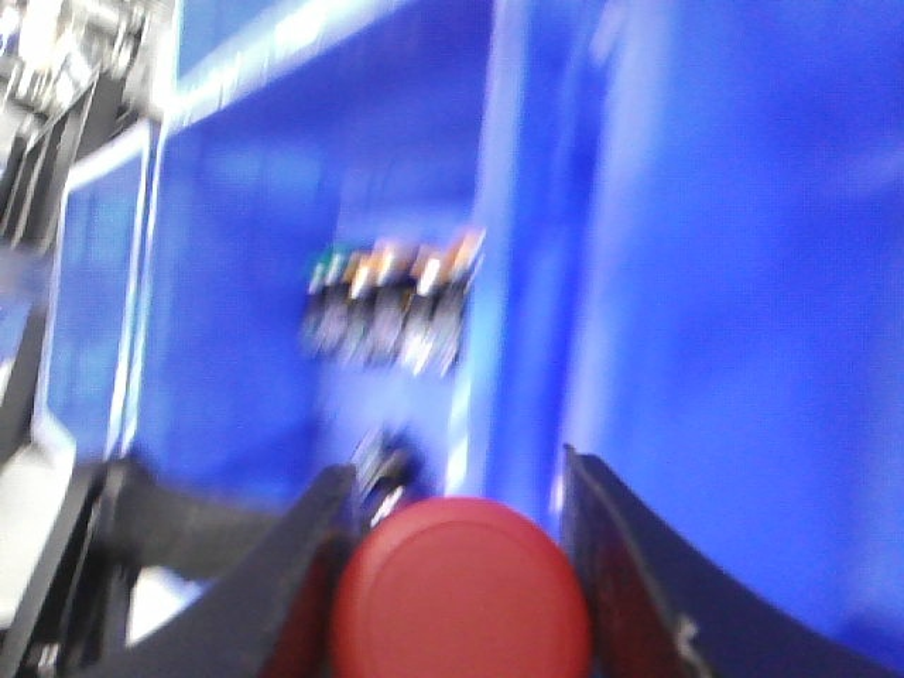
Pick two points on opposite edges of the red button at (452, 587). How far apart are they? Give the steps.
True size ≈ 3.3 cm
Edges: (339, 587), (579, 587)
Size in the image = 579 − 339 = 240 px
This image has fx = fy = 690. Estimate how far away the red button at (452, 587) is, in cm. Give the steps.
Depth = focal length × true size ÷ size in the image = 690 × 3.3 ÷ 240 = 9.5 cm
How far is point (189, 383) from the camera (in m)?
0.56
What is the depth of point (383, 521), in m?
0.10
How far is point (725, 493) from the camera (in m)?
0.20
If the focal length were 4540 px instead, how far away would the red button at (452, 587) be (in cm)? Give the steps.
Depth = focal length × true size ÷ size in the image = 4540 × 3.3 ÷ 240 = 62.4 cm
